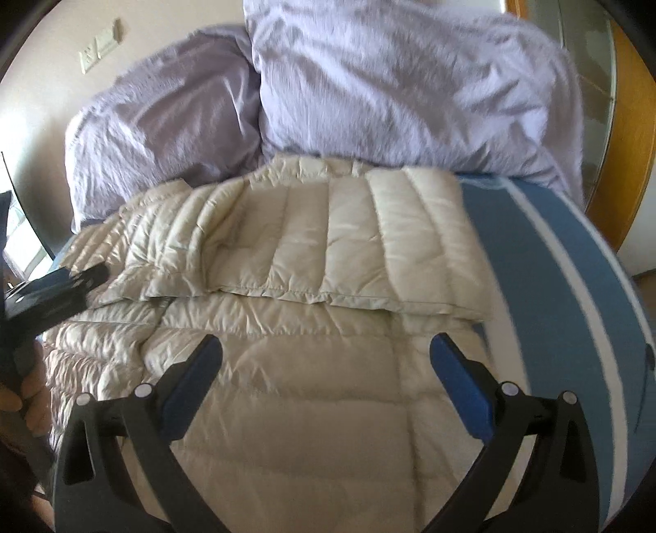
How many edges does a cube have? Twelve edges
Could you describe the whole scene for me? A cream quilted, puffy item lies partly folded on a bed with blue and white striped bedding, and pale lavender pillows rest behind it. Black gripper jaws with dark blue pads reach in from the bottom of the view, and another black gripper with a hand beside it appears on the left. A beige wall with an outlet or switch is visible at the upper left.
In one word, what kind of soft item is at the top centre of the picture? Pillow
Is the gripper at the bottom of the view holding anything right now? No, nothing
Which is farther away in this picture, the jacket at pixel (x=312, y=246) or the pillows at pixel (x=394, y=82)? the pillows
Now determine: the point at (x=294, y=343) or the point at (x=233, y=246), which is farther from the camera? the point at (x=233, y=246)
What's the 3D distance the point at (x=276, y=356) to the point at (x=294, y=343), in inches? around 0.5 inches
